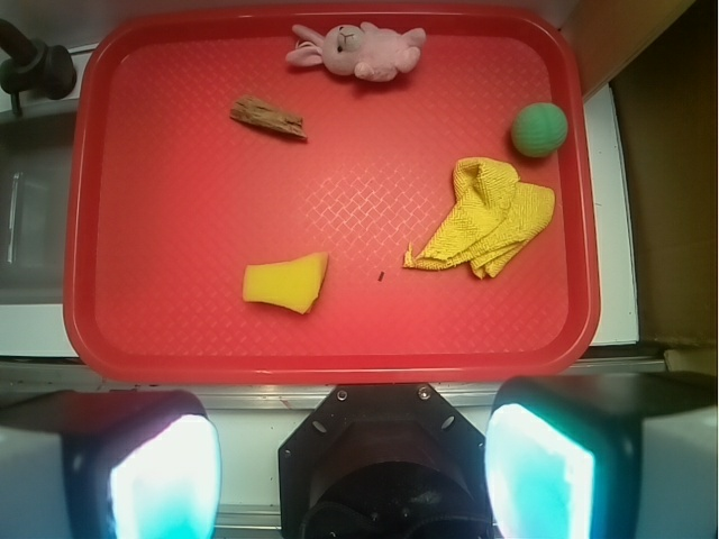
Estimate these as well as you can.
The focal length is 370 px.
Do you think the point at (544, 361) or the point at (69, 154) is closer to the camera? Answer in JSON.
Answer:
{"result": "point at (544, 361)"}
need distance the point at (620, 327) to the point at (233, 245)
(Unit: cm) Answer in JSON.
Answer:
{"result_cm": 33.3}
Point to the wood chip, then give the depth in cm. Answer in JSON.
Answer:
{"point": [267, 115], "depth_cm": 29.2}
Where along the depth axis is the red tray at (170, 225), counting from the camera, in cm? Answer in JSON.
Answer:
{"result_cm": 30.4}
